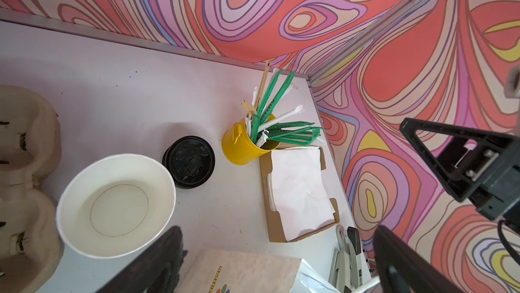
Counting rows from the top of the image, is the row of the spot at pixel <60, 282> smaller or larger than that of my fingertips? larger
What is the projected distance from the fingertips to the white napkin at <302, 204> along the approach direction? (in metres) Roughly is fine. 0.31 metres
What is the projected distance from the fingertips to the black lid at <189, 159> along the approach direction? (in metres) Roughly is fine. 0.25 metres
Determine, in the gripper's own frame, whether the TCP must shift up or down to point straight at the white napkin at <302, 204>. down
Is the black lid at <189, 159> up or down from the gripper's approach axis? down
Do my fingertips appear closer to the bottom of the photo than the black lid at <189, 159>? yes
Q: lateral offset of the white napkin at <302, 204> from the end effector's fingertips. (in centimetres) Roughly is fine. right 7 centimetres
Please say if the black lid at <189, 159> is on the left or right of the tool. left
